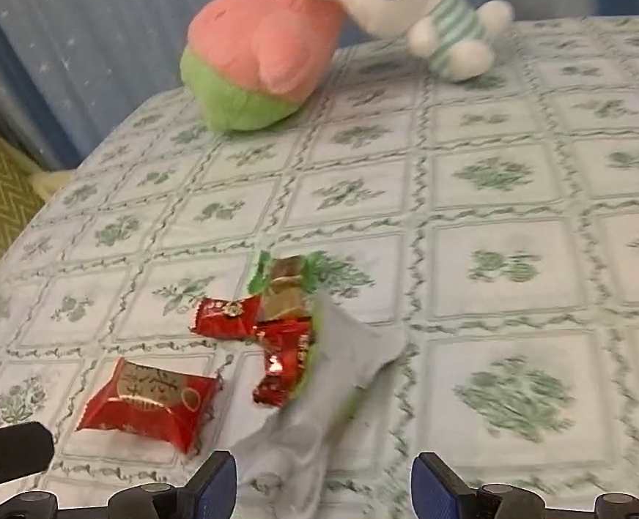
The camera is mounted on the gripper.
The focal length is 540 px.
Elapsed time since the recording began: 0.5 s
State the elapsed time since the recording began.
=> 0.5 s
In three-dimensional space, how far apart are pixel <375, 363> and the point located at <412, 7>?
=> ~33.1 centimeters
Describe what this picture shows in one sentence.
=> Several wrapped packets and a crumpled white item lie on a cloth with green plant motifs, with plush toys at the back and gripper fingers along the bottom edge.
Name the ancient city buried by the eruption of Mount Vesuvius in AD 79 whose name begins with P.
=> Pompeii
Is the distance from the camera to pixel <607, 482> smaller than the distance from the camera to the green-ended candy located at <286, 284>?
=> yep
Which one's nearer, the point located at <412, 7> or the large red packet located at <149, 402>?
=> the large red packet
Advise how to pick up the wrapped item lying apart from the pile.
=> Grip it gently around the middle so the wrapper doesn't tear or the contents get crushed.
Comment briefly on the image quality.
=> Somewhat soft and grainy
